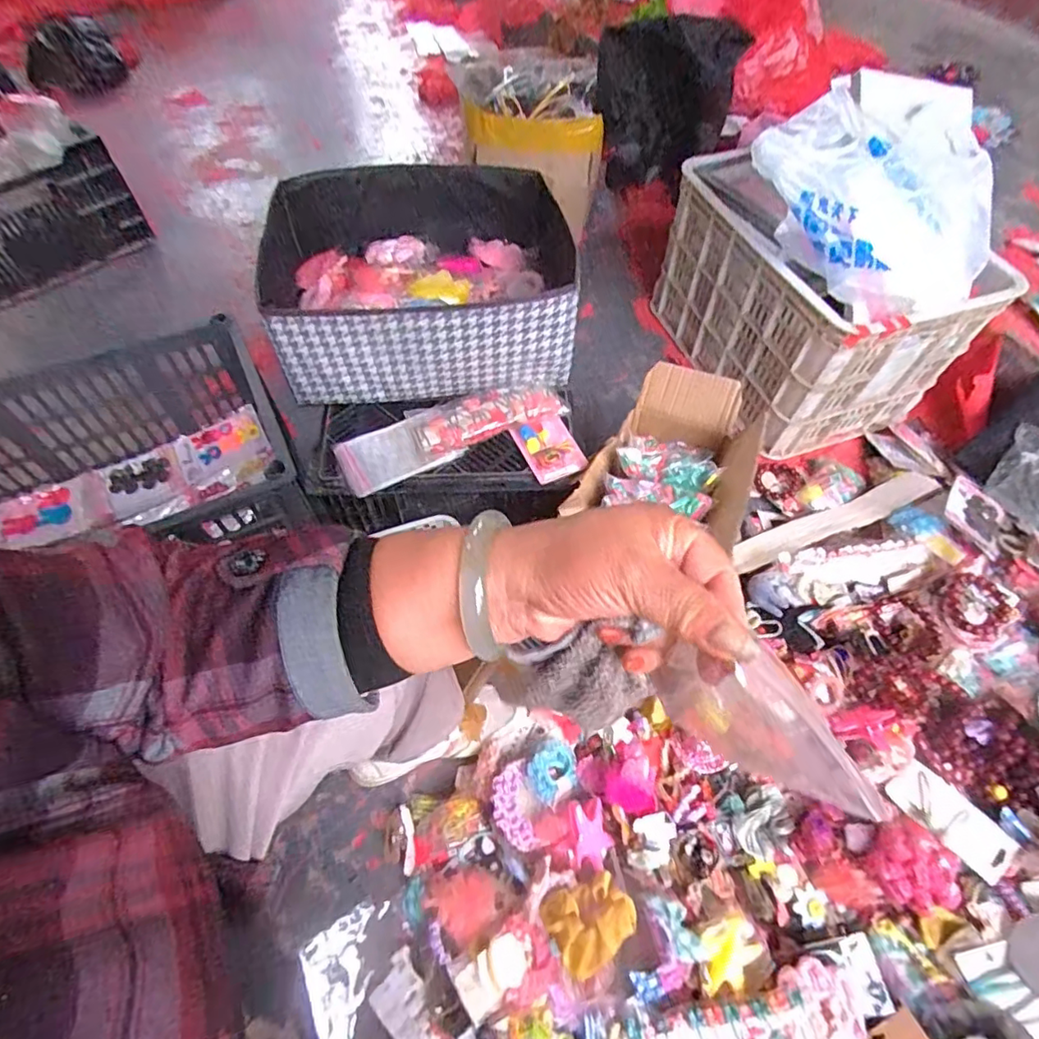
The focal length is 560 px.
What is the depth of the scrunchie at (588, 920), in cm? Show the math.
Edges: (558, 888), (600, 973)
Actual size ≈ 10.3 cm
Size in the image = √((600 − 558)² + (973 − 888)²) = 95 px
Depth = focal length × actual size ÷ size in the image = 560 × 10.3 ÷ 95 = 60.7 cm
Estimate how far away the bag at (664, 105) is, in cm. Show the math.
Edges: (675, 14), (675, 195)
Actual size ≈ 39.1 cm
Size in the image = 195 − 14 = 181 px
Depth = focal length × actual size ÷ size in the image = 560 × 39.1 ÷ 181 = 121.0 cm
